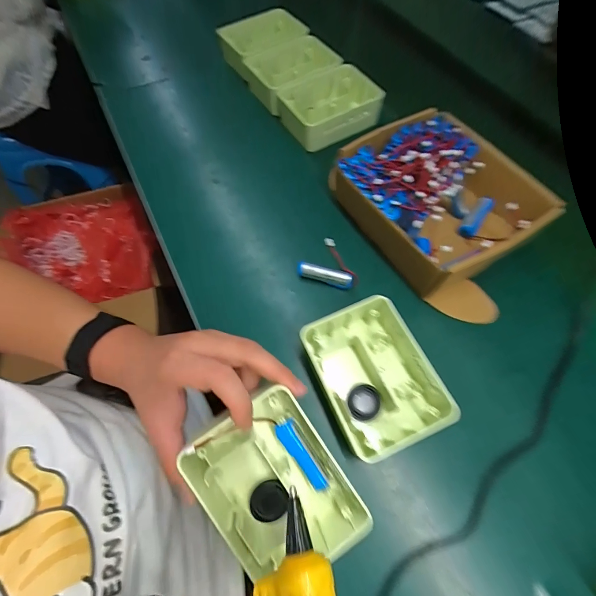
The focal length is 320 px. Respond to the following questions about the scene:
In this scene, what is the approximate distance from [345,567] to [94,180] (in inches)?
50.23

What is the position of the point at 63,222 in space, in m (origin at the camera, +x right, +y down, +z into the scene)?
(-0.696, -0.225, 0.964)

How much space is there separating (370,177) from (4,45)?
3.299 feet

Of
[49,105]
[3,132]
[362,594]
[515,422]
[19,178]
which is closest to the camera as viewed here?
[362,594]

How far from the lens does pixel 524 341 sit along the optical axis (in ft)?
1.22

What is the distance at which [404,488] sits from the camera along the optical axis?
1.058 ft

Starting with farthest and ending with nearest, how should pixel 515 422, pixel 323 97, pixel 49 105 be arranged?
pixel 49 105
pixel 323 97
pixel 515 422

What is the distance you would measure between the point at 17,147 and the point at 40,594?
128.7cm

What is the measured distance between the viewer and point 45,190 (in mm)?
1161

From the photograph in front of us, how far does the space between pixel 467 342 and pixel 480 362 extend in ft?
0.09

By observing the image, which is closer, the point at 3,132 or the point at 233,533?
the point at 233,533

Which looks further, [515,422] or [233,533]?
[515,422]

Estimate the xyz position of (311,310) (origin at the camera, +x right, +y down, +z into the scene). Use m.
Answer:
(0.018, 0.015, 0.409)

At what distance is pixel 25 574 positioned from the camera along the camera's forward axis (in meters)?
0.23

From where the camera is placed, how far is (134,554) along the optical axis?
284 millimetres

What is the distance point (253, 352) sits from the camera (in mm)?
268

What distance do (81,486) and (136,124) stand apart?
0.82 meters

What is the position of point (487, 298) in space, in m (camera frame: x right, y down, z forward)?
(0.228, 0.000, 0.391)

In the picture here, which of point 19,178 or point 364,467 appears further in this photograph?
point 19,178

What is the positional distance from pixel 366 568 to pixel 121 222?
3.176 feet

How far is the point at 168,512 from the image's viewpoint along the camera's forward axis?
1.047 feet

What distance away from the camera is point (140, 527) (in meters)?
0.30

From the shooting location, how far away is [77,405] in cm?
36.7
